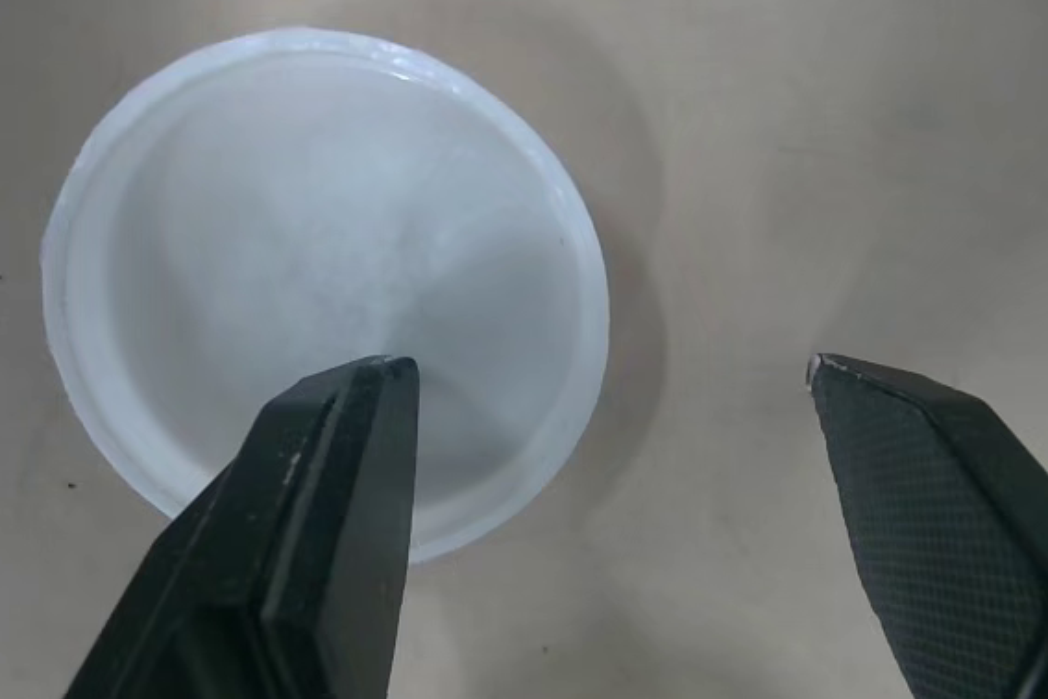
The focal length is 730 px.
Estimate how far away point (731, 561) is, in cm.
11.2
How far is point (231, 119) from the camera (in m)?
0.087
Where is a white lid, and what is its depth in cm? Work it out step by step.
Location: (322, 254)
Endpoints: (44, 234), (607, 340)
Size in the image = sqrt((607 - 44)^2 + (340 - 234)^2) = 573 px
Real size ≈ 7.2 cm
Distance from the camera = focal length * real size / size in the image = 730 * 7.2 / 573 = 9.2 cm
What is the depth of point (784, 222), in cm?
10.5
